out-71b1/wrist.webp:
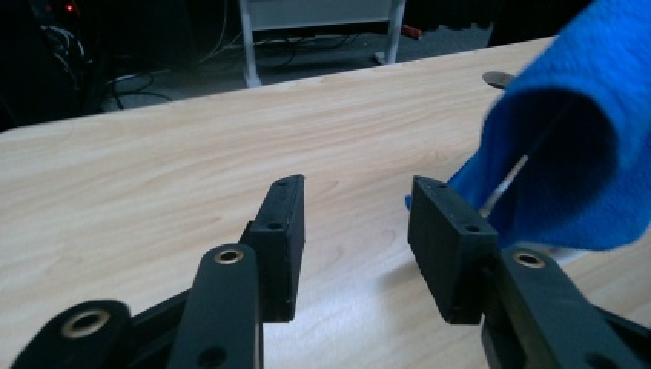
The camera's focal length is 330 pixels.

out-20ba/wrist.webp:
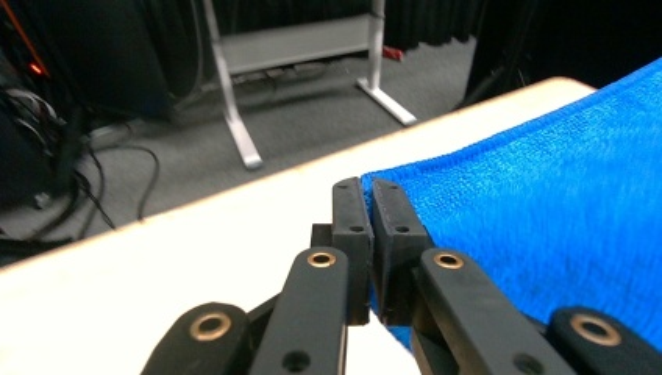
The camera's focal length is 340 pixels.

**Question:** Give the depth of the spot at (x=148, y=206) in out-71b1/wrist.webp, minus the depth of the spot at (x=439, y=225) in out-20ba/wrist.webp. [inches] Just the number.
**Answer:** 5.2

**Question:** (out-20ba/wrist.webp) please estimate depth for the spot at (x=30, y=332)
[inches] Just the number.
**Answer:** 9.8

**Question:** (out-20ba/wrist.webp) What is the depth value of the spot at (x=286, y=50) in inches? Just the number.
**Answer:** 58.8

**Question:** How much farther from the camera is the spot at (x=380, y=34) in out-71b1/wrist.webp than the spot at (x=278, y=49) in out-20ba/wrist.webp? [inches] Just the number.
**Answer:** 23.6

